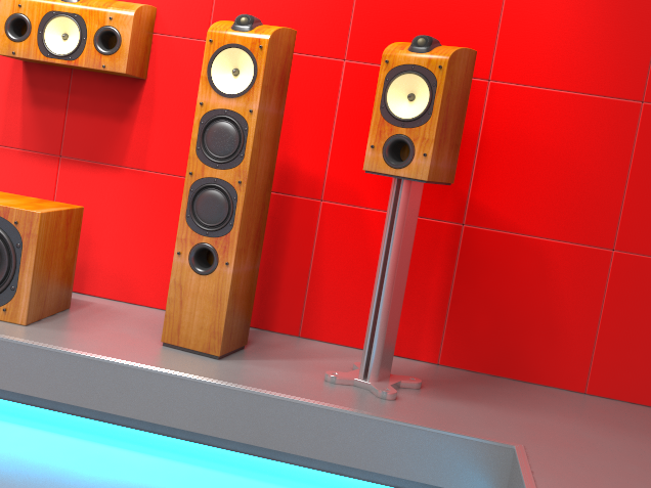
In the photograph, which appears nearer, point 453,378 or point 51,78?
point 453,378

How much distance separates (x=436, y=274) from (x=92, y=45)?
4.69 feet

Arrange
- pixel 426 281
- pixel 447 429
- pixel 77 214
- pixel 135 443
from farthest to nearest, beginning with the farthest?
pixel 426 281 → pixel 77 214 → pixel 135 443 → pixel 447 429

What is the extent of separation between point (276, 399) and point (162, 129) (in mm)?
1240

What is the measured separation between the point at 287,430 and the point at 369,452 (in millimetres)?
229

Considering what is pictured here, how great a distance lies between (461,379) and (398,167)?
843 millimetres

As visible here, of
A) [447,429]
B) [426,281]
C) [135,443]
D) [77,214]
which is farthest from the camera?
[426,281]

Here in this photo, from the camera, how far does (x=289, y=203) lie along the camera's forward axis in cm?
325

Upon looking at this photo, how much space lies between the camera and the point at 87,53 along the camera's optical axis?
10.0 feet

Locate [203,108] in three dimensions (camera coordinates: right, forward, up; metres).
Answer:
(-0.37, 2.73, 0.41)

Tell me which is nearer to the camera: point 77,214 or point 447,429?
point 447,429

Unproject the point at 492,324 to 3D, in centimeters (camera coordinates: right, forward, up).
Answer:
(58, 320, -28)

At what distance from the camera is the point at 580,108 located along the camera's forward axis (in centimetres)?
310

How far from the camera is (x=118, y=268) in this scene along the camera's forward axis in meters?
3.35

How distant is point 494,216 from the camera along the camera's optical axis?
125 inches

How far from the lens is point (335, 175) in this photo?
10.6 ft

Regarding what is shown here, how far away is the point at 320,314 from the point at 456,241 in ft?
1.78

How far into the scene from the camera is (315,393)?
2.60m

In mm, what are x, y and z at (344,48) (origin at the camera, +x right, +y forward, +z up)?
(66, 3174, 684)

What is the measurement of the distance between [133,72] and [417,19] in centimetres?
100

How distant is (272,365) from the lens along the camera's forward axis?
2820 mm

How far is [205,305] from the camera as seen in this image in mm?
2768
